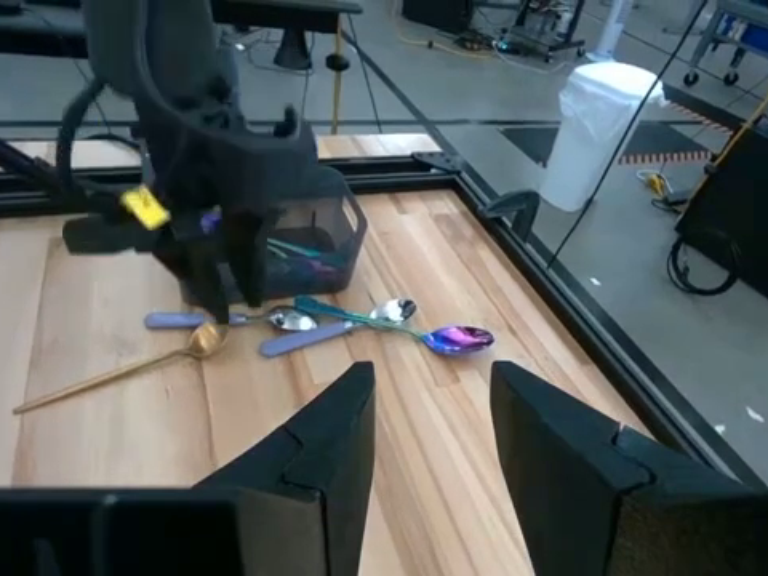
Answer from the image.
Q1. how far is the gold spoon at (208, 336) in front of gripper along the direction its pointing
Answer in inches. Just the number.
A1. 13.2

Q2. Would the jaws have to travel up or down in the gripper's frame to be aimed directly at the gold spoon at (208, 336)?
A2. down

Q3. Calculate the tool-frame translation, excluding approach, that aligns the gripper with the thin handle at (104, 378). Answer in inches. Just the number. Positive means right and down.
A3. -10.2, 6.8

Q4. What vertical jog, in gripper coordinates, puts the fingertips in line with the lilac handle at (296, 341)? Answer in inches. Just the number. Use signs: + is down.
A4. 6.7

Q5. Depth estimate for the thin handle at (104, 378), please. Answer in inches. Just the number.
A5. 17.5

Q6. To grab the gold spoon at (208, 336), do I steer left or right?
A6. left

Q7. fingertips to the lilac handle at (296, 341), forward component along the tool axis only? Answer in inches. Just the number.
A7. 14.3

